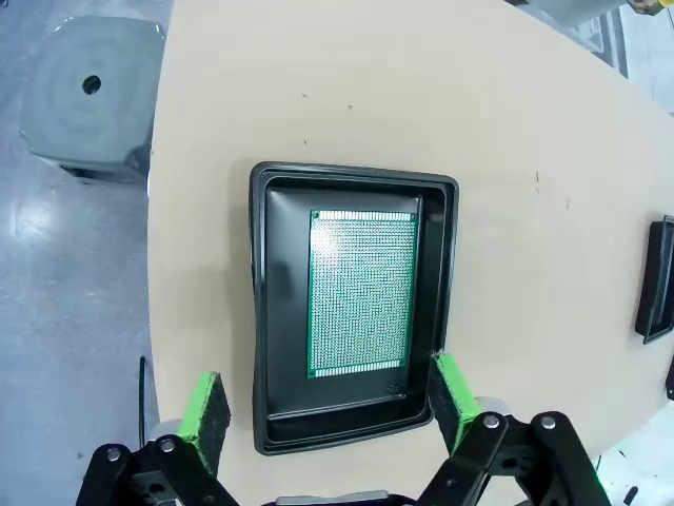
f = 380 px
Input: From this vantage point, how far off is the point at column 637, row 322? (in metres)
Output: 0.433 m
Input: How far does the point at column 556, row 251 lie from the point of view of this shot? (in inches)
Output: 13.3 in
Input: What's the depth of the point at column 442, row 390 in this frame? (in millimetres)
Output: 122 mm
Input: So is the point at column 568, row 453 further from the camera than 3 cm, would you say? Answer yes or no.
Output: yes
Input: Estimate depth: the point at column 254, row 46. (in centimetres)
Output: 21.8 cm
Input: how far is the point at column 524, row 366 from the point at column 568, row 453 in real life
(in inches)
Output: 12.1 in
